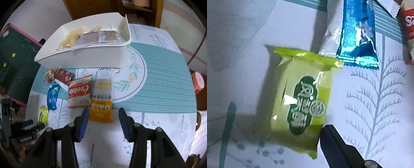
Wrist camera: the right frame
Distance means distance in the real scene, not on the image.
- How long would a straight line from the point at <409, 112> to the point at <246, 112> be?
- 14.7 centimeters
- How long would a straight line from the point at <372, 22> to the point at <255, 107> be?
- 10.7 centimeters
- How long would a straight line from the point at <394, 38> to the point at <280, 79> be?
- 12.0 centimeters
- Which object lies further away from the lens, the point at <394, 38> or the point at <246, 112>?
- The point at <394, 38>
